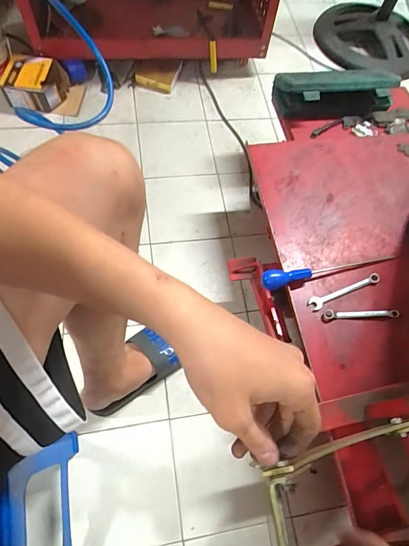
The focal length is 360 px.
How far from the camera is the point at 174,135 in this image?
0.972 metres

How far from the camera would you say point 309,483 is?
0.649m

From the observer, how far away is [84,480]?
0.634 m

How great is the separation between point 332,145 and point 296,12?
0.649m

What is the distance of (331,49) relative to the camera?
3.564 ft

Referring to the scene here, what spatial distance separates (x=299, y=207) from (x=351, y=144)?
0.693 feet

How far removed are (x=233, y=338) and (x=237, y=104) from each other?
37.64 inches

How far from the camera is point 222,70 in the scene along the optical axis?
3.424 ft

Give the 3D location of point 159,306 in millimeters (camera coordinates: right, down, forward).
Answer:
(-28, 21, 227)

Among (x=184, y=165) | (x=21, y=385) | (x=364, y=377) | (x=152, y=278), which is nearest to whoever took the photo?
(x=152, y=278)

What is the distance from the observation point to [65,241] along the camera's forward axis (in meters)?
0.242

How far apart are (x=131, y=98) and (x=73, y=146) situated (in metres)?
0.779

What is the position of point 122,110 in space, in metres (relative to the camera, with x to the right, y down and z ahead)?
(-0.227, -0.449, 1.003)

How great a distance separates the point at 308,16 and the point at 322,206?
0.822 m

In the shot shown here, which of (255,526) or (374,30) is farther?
(374,30)

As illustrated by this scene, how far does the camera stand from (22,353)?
0.338 m

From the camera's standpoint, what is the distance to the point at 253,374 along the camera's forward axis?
0.223m

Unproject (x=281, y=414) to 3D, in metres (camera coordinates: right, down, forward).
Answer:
(0.059, 0.109, 0.274)

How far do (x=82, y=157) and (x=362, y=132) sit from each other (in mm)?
688

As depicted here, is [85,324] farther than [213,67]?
No

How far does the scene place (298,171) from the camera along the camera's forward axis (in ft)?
2.412

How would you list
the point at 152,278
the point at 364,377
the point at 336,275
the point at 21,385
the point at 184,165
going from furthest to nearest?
the point at 184,165 > the point at 336,275 > the point at 364,377 > the point at 21,385 > the point at 152,278

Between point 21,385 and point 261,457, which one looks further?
point 21,385
